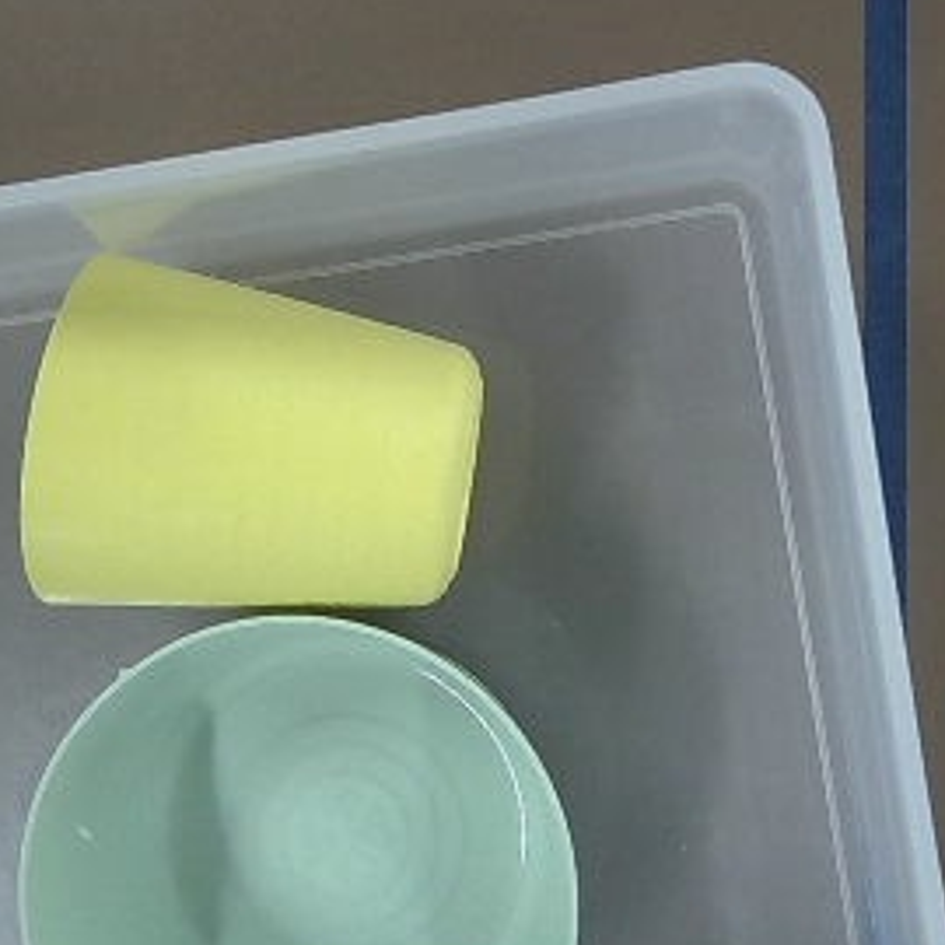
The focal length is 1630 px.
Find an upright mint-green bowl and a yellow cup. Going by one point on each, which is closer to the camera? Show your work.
Upright mint-green bowl: at (299, 894), depth ~ 38.5 cm
Yellow cup: at (246, 474), depth ~ 33.2 cm
Comparison: 33.2 < 38.5
Closer: yellow cup
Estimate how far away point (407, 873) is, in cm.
38.4
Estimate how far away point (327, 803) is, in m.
0.386
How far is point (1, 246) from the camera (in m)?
0.360
